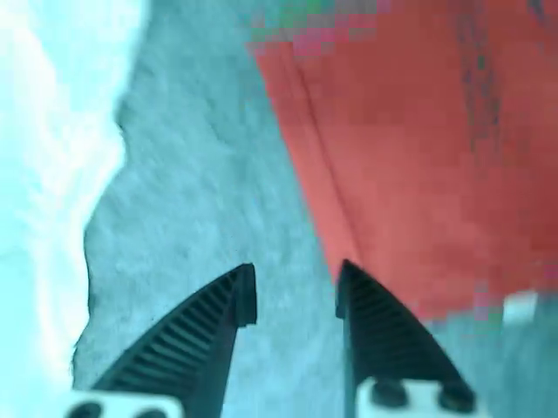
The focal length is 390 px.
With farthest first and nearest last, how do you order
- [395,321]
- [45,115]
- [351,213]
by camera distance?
[351,213] > [45,115] > [395,321]

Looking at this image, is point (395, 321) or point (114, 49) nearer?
point (395, 321)

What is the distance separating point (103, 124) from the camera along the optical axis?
188 millimetres

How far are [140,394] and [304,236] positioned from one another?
133 millimetres

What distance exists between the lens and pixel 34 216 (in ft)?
0.633

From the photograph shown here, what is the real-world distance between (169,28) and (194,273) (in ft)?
0.405

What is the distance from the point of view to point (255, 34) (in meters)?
0.180

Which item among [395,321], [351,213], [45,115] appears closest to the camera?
[395,321]

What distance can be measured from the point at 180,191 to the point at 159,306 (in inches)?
2.73

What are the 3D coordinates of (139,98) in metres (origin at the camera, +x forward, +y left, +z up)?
(0.192, 0.067, 0.054)

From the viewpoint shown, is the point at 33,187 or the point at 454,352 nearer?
the point at 33,187

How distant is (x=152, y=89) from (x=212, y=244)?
8.3 centimetres

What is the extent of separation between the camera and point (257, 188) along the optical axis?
0.199 meters

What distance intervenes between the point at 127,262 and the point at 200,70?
11.0 cm

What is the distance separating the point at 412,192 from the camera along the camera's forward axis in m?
0.193

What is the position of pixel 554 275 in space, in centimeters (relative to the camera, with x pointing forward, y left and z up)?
(19.7, -13.8, -3.3)

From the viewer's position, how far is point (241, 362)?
227 millimetres

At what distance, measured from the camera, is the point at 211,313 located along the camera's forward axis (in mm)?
106

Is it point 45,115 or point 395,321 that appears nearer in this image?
point 395,321

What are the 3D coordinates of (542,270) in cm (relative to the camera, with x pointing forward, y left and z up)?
(19.7, -13.2, -3.0)

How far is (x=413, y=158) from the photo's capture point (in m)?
0.189

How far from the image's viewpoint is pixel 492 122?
181mm

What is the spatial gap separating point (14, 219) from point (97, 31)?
9.5 cm
